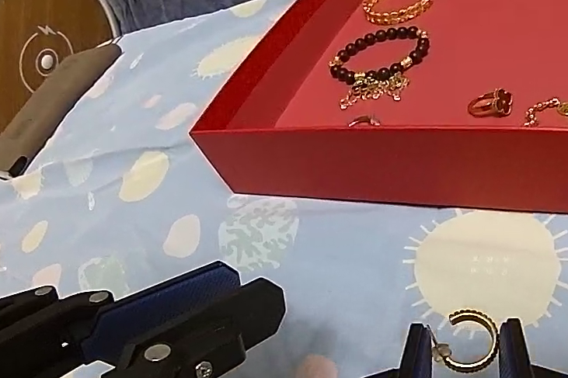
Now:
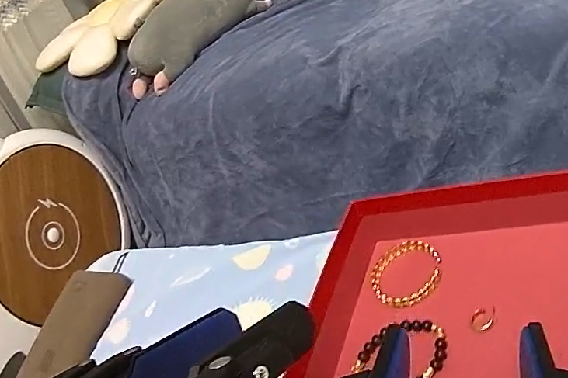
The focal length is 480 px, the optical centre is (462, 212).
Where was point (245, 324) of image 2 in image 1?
[229, 53]
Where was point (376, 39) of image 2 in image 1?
out of view
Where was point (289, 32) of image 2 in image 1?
out of view
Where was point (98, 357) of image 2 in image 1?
[73, 113]
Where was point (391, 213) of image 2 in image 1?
out of view
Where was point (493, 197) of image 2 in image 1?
out of view
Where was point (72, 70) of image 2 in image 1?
out of view
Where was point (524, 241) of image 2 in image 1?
out of view
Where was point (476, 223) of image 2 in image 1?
out of view
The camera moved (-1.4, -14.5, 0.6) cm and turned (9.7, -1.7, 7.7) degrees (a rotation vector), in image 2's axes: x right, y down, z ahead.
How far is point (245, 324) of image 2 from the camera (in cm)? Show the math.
In image 1: (229, 53)
Lens distortion: too large to triangulate
Estimated depth ≈ 38.1 cm
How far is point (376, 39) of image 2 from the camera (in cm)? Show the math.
In image 1: out of view, so can't triangulate
Estimated depth ≈ 77.4 cm
